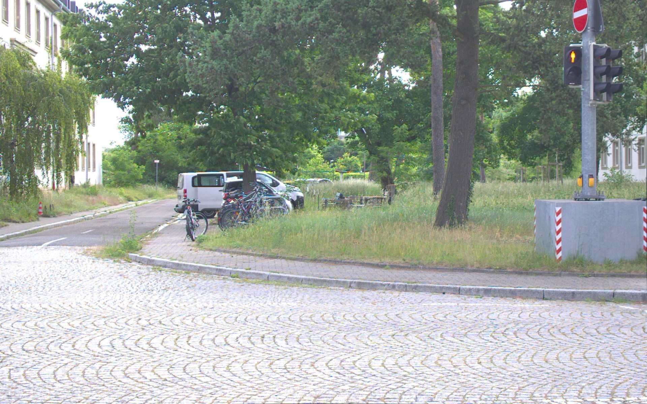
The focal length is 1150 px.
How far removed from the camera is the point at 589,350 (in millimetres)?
10010

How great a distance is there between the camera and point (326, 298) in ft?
48.8

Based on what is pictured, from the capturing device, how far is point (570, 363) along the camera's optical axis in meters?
9.37

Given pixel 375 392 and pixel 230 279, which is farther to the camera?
pixel 230 279

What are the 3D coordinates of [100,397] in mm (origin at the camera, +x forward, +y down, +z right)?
(8133, 1396, -1553)

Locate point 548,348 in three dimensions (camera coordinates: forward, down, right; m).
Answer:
(10.18, 1.32, 2.00)

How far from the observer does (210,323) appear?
39.3 feet

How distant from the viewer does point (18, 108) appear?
162ft

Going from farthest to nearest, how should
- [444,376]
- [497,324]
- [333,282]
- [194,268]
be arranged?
[194,268], [333,282], [497,324], [444,376]

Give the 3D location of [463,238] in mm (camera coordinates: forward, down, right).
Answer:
(22887, 807, 2823)

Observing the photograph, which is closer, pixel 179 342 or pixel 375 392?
pixel 375 392

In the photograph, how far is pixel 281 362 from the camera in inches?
378

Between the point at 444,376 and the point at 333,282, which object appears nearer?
the point at 444,376

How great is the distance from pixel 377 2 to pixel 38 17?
45.5m

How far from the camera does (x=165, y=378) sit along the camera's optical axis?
28.9 ft

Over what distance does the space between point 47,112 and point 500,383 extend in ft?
134

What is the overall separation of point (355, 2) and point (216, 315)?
9.92 metres

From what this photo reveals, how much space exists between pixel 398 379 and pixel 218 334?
2820 mm

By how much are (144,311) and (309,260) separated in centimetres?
728

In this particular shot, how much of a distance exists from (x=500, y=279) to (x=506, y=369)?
314 inches

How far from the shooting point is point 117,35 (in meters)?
37.1

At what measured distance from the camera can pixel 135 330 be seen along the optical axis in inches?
447

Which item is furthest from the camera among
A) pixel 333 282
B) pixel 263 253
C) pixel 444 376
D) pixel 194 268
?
pixel 263 253
